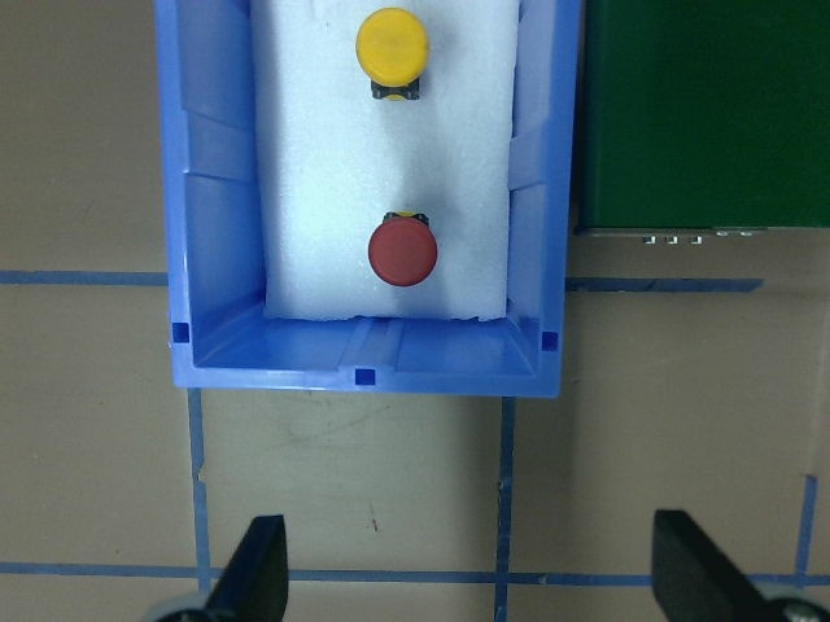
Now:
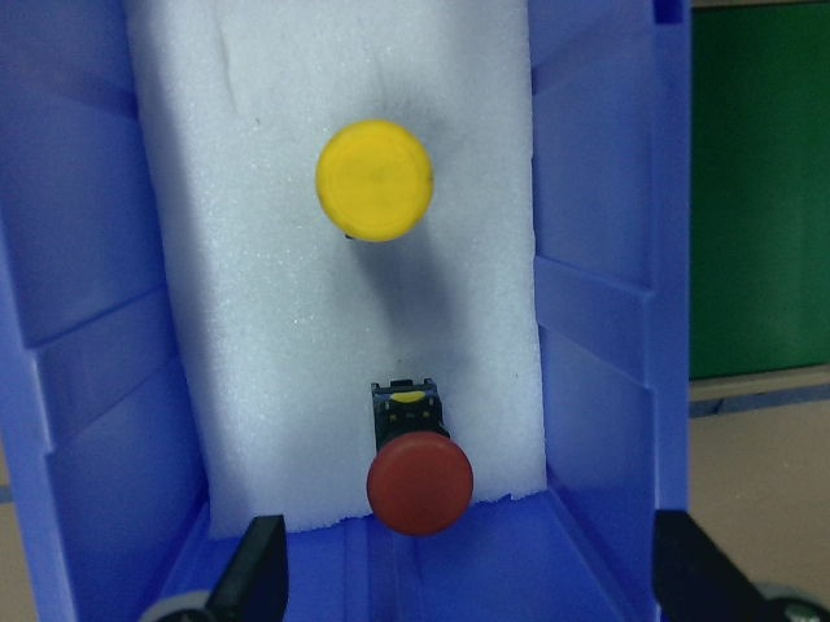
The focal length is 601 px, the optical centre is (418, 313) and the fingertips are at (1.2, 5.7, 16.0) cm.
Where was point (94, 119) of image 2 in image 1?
[224, 9]
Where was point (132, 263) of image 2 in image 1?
[237, 107]
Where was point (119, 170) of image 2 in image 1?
[236, 45]
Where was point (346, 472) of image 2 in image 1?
[362, 282]
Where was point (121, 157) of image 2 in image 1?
[237, 37]
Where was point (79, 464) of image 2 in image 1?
[199, 196]
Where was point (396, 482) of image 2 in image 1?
[386, 246]
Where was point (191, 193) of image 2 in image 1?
[278, 70]
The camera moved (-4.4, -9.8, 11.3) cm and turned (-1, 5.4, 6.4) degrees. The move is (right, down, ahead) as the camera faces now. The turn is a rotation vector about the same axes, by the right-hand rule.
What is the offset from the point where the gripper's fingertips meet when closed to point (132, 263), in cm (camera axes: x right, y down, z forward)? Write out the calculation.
In image 1: (237, 107)
Lens distortion: small
Without the rotation = (237, 107) rotated by (1, -5.4, -6.4) degrees = (148, 113)
Disparity in y = 113 - 263 = -150 px
Pixels from centre = 113 - 313 = -200 px
Depth = (focal length * move down - pixels from centre * move ahead) / disparity = (601 * (-9.8) - (-200) * 11.3) / (-150) = (-5889.8 - (-2260)) / (-150) = -3629.8 / (-150) = 24.2 cm
Right of the camera = (x - centre x) * depth / focal length = (132 - 418) * 24.2 / 601 = -11.5 cm
Down from the camera = (y - centre y) * depth / focal length = (263 - 313) * 24.2 / 601 = -2.0 cm
Offset = (right, down, depth) - fingertips = (-11.5, -2.0, 24.2) - (1.2, 5.7, 16.0) = (-12.7, -7.7, 8.2) cm
Is that point where the fingertips would close? no
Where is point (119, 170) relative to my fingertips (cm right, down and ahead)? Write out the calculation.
In image 1: (236, 45)
Lens distortion: small
Without the rotation = (236, 45) rotated by (1, -5.4, -6.4) degrees = (139, 48)
Disparity in y = 48 - 170 = -122 px
Pixels from centre = 48 - 313 = -265 px
Depth = (focal length * move down - pixels from centre * move ahead) / disparity = (601 * (-9.8) - (-265) * 11.3) / (-122) = (-5889.8 - (-2994.5)) / (-122) = -2895.3 / (-122) = 23.7 cm
Right of the camera = (x - centre x) * depth / focal length = (119 - 418) * 23.7 / 601 = -11.8 cm
Down from the camera = (y - centre y) * depth / focal length = (170 - 313) * 23.7 / 601 = -5.6 cm
Offset = (right, down, depth) - fingertips = (-11.8, -5.6, 23.7) - (1.2, 5.7, 16.0) = (-13.0, -11.3, 7.7) cm
Is that point where the fingertips would close? no
